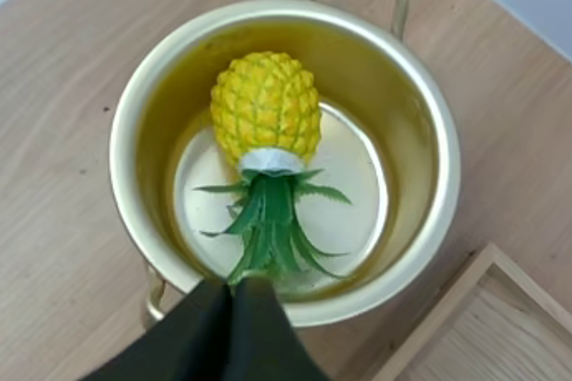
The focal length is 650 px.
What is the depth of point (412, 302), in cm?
35.0
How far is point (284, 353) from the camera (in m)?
0.087
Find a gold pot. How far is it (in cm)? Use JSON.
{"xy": [388, 151], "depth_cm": 36.5}
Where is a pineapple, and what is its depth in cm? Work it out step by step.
Location: (266, 100)
Endpoints: (263, 52), (281, 275)
Size in the image = √((281 − 263)² + (275 − 52)²) = 224 px
Real size ≈ 11.5 cm
Distance from the camera = focal length × real size / size in the image = 650 × 11.5 / 224 = 33.4 cm
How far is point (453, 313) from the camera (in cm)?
34.2
